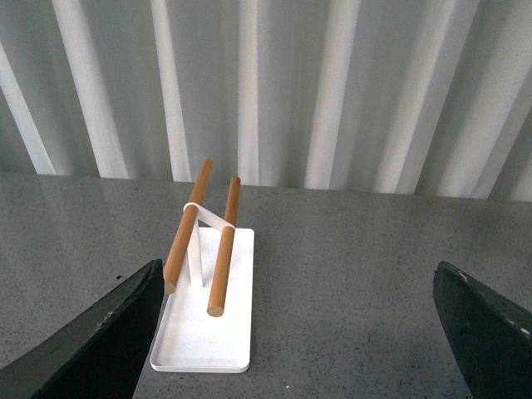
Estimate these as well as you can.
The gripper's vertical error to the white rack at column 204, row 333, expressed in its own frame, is 25.8 cm down.
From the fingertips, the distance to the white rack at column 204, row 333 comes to 32.8 cm.
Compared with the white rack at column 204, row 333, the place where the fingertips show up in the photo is higher.
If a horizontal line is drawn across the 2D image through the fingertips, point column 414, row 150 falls above it.
